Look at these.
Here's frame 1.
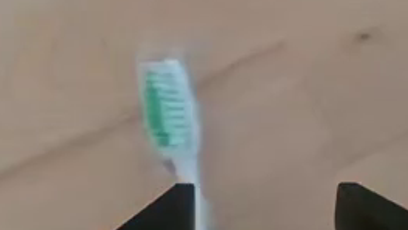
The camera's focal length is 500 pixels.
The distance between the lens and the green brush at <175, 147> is 150 mm.
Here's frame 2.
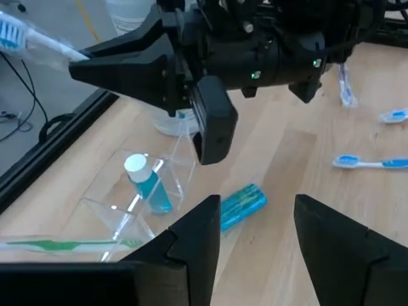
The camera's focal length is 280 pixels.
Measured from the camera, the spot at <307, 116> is 417 mm away.
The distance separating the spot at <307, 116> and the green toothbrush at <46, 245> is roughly 366 mm.
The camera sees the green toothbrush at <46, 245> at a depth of 239 mm.
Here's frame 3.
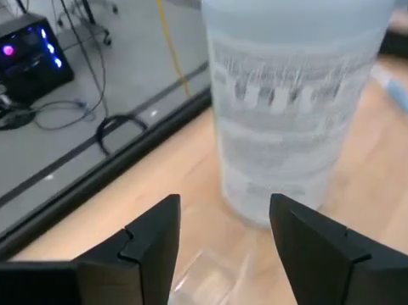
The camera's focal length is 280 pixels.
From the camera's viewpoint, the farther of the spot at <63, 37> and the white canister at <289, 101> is the spot at <63, 37>.
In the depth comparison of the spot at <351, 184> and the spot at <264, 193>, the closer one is the spot at <264, 193>.
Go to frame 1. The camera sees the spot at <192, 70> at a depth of 157 mm.
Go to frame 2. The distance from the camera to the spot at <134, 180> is 283 mm.
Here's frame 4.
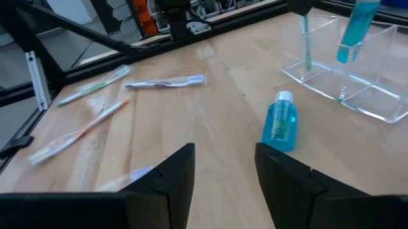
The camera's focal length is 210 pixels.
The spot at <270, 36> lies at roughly 479 mm from the camera.
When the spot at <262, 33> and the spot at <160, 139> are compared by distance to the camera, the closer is the spot at <160, 139>.
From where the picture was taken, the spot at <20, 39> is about 477 mm away.
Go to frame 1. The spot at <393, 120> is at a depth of 154 mm.
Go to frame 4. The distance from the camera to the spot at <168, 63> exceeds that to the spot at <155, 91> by 93 mm.
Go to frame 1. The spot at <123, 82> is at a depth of 156 mm.
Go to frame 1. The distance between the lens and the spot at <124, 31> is 160 mm.
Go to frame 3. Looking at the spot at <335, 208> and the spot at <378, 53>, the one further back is the spot at <378, 53>.
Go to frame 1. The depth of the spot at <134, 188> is 148 mm.
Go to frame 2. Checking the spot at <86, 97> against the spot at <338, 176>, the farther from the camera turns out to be the spot at <86, 97>.
